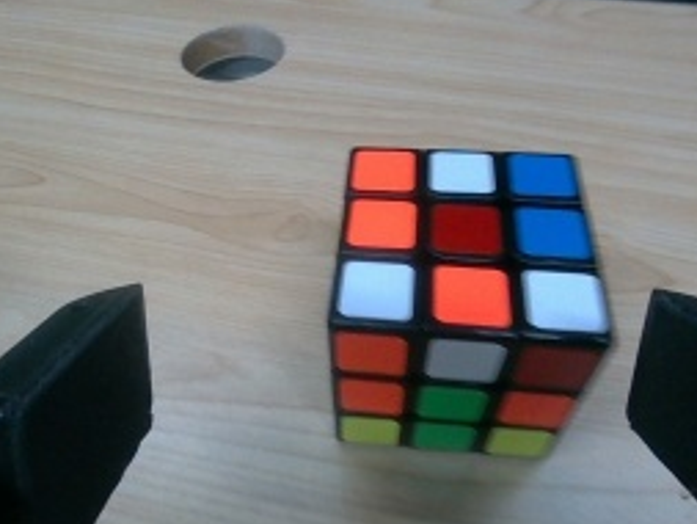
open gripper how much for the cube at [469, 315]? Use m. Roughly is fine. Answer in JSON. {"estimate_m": 0.06}
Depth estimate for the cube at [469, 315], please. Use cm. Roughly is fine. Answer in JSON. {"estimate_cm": 12}
